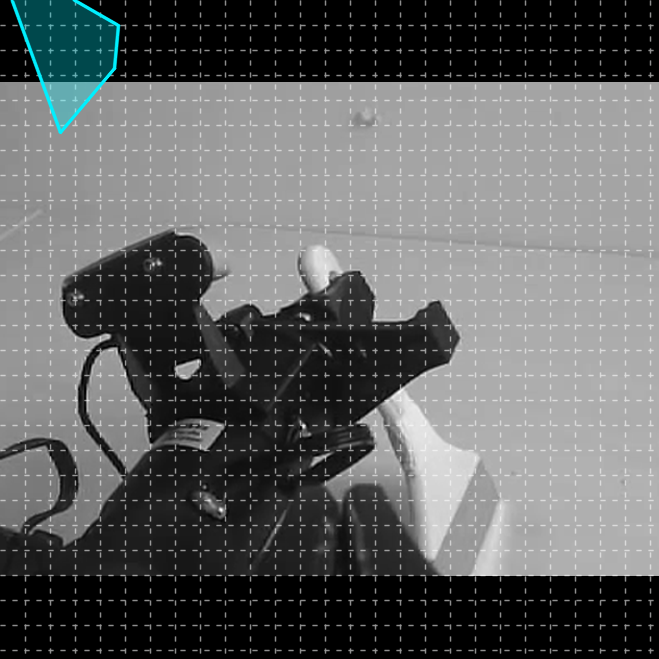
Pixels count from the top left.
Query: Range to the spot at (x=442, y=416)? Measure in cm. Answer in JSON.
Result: {"estimate_cm": 57.8}
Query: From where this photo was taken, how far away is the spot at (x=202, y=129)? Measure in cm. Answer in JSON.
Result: {"estimate_cm": 80.7}
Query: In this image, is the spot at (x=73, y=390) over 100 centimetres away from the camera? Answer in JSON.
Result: {"estimate": false}
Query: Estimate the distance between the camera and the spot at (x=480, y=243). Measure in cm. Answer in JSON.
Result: {"estimate_cm": 74.7}
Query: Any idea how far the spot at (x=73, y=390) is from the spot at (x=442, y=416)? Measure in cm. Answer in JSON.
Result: {"estimate_cm": 31.4}
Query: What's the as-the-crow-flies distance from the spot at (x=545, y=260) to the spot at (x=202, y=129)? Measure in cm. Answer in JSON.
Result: {"estimate_cm": 35.5}
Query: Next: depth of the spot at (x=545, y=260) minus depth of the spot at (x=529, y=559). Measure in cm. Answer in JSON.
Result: {"estimate_cm": 23.8}
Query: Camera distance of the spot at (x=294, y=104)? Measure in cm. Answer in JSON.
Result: {"estimate_cm": 74.6}
